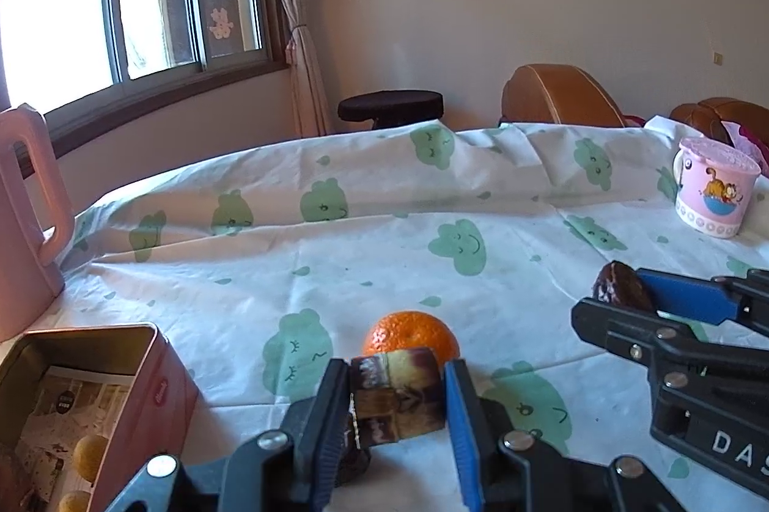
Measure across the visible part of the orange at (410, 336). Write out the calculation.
Actual size ~ 4.2 cm
Opposite edges: (370, 330), (457, 343)
Size in the image = sqrt((457 - 370)**2 + (343 - 330)**2) = 88 px
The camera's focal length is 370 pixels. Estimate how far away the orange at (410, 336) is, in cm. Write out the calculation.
Depth = focal length * actual size / size in the image = 370 * 4.2 / 88 = 17.7 cm
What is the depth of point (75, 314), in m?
0.248
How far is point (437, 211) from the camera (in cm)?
33.6
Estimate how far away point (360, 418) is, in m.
0.111
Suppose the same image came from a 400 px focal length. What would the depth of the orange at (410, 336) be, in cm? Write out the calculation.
Depth = focal length * actual size / size in the image = 400 * 4.2 / 88 = 19.1 cm
